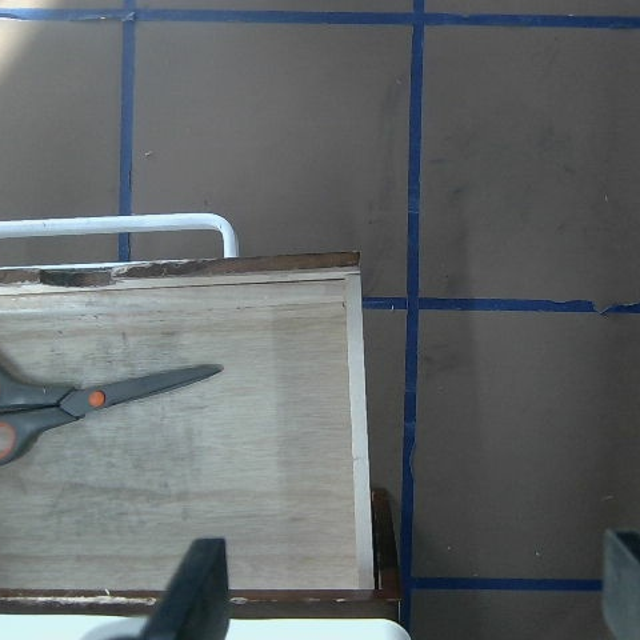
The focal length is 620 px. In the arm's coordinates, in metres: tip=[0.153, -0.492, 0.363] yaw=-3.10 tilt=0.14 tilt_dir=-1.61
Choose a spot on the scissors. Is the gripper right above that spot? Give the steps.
Scissors: at (3, 419)
Where the gripper would land: (380, 407)
Offset right in the picture ≈ -0.240 m
Offset up in the picture ≈ 0.010 m
Picture right, in the arm's axes = (cos(yaw), sin(yaw)) = (cos(-3.10), sin(-3.10)) = (-0.999, -0.042)
Picture up, in the arm's axes = (-sin(yaw), cos(yaw)) = (0.042, -0.999)
Move = offset right * picture right + offset up * picture up = -0.240 * (-0.999, -0.042) + 0.010 * (0.042, -0.999) = (0.240, 0.000) m
Target = tip + move = (0.153, -0.492) + (0.240, 0.000) = (0.393, -0.492) m
Length of the move = sqrt(0.240^2 + 0.000^2) = 0.240 m
Lined up (within 0.02 m)? 0.240 >= 0.02, so no
